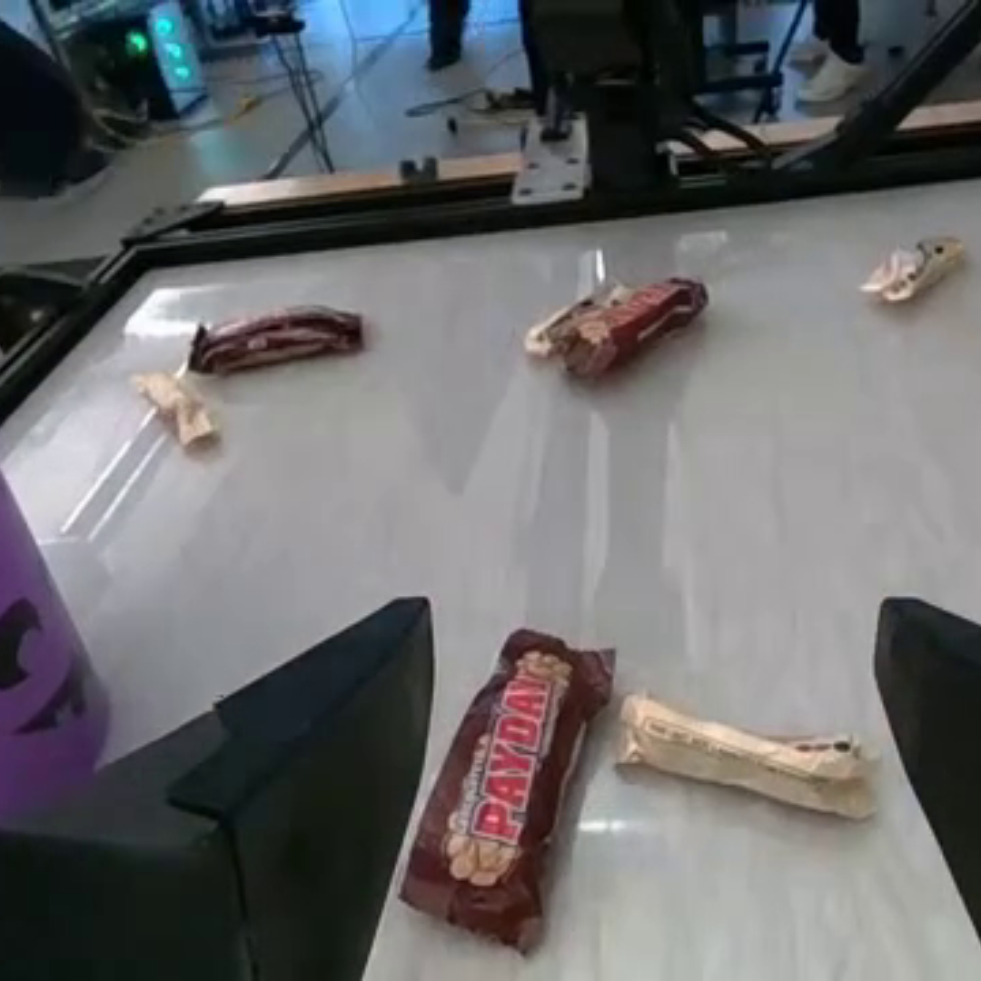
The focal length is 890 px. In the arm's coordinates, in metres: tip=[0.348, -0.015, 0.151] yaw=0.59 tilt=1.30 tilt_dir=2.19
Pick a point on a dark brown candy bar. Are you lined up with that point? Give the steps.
Dark brown candy bar: at (483, 832)
Spot straight below the gripper: below the image
Offset right in the image ≈ -0.052 m
Offset up in the image ≈ 0.063 m
Image right, in the arm's axes = (cos(yaw), sin(yaw)) = (cos(0.59), sin(0.59)) = (0.831, 0.556)
Image up, in the arm's axes = (-sin(yaw), cos(yaw)) = (-0.556, 0.831)
Move = offset right · image right + offset up · image up = -0.052 · (0.831, 0.556) + 0.063 · (-0.556, 0.831) = (-0.078, 0.023) m
Target = tip + move = (0.348, -0.015) + (-0.078, 0.023) = (0.270, 0.008) m
Length of the move = √((-0.078)² + 0.023²) = 0.081 m
Lined up (within 0.02 m)? 0.081 ≥ 0.02, so no
